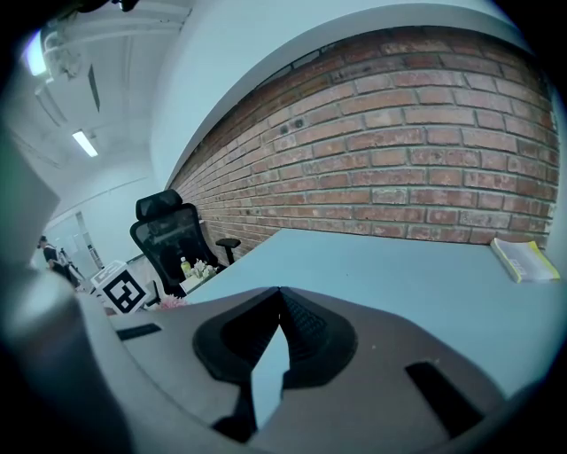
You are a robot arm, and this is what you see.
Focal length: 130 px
The distance between the lens and the point at (276,153) is 538 mm.
A straight line from the point at (392,262) to the point at (335,161) would be 354 mm long.
A straight line from the point at (369,231) to the point at (336,187) would be 200 mm long.
